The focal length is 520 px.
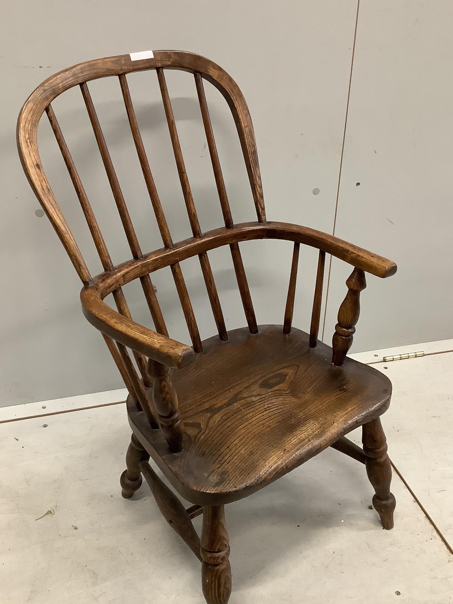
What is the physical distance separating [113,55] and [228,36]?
28 centimetres

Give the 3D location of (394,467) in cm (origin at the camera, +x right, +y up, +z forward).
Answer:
(45, -44, 140)

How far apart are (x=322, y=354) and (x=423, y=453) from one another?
1.66 feet

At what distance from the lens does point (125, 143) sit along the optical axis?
1.31 meters

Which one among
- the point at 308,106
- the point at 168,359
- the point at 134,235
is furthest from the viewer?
the point at 308,106

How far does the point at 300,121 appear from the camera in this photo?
1397mm

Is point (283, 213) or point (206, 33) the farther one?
point (283, 213)

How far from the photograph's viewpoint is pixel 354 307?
3.53 feet

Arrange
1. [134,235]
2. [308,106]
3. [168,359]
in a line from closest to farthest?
[168,359], [134,235], [308,106]

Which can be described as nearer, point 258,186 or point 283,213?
point 258,186

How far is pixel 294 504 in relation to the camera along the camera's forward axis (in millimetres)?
1309

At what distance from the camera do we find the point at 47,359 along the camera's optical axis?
1.56m

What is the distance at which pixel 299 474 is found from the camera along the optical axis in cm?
139

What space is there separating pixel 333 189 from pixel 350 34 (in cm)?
40

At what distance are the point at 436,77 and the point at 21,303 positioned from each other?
4.29 ft

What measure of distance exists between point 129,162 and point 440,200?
96 centimetres

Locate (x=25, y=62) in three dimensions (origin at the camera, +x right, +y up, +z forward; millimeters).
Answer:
(-456, 544, 1190)

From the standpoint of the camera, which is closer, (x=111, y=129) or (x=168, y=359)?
(x=168, y=359)

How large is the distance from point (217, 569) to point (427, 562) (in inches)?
20.3

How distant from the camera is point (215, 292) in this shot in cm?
123

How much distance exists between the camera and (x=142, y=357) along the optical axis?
1.08 meters

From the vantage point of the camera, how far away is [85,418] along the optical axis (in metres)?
1.58

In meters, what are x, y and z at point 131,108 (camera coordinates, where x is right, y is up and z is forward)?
(-0.19, 0.39, 1.06)
